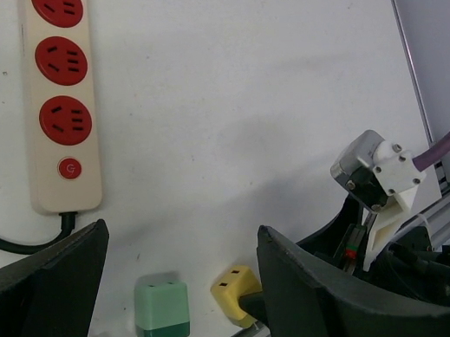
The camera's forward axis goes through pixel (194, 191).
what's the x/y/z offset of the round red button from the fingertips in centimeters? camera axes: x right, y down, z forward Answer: [-8.3, -3.5, 9.3]
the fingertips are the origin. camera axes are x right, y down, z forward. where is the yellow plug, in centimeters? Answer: [4.7, 6.6, 16.3]
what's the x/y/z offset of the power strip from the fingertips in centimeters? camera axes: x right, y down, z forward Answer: [-8.9, -6.3, 9.2]
